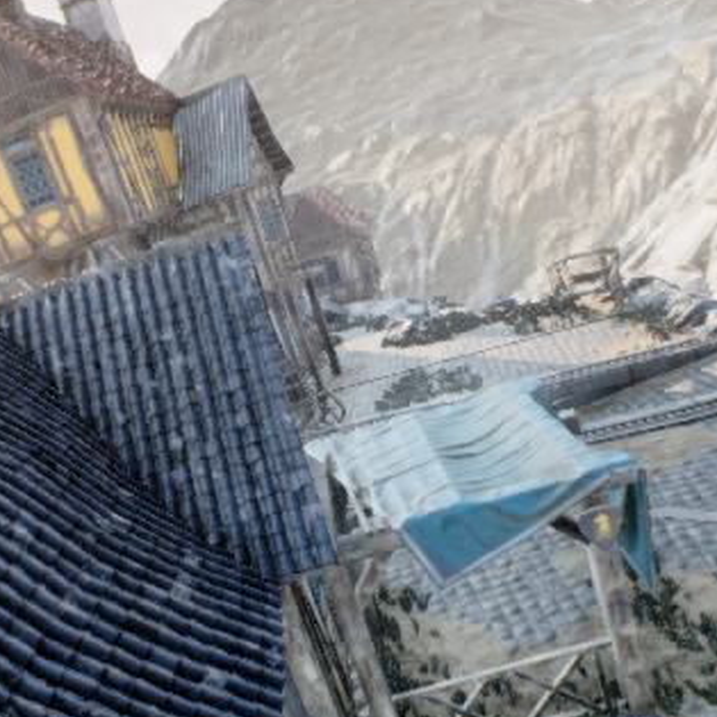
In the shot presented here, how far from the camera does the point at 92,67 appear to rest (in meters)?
18.8

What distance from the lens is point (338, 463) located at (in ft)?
31.0

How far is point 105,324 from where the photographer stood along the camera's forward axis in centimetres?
773

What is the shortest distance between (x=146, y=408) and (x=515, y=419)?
4.54 metres

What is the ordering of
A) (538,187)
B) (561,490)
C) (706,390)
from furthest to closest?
(538,187) → (706,390) → (561,490)

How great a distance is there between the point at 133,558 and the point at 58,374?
279 centimetres

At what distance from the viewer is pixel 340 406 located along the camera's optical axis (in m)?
20.2

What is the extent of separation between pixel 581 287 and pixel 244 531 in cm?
1904

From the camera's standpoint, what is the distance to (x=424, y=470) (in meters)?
8.50

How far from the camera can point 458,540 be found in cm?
756

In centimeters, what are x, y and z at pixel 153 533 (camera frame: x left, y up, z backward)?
(183, -156, -622)

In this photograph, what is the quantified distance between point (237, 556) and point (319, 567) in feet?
2.49

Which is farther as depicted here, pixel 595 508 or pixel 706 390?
pixel 706 390

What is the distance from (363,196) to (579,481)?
7337cm

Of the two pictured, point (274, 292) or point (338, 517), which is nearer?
point (338, 517)

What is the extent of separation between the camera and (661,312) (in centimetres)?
2122

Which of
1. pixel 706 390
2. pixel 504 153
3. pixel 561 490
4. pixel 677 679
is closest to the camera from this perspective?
pixel 561 490

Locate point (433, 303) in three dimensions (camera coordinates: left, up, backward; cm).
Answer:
(-291, 216, -3068)

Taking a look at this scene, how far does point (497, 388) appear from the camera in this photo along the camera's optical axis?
1042cm

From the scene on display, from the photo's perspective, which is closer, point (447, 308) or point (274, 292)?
point (274, 292)

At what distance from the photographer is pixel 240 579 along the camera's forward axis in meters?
6.19

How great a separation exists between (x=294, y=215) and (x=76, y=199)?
20.5 metres

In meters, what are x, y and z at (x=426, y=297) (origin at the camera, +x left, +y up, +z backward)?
(-5.33, 4.95, -62.09)
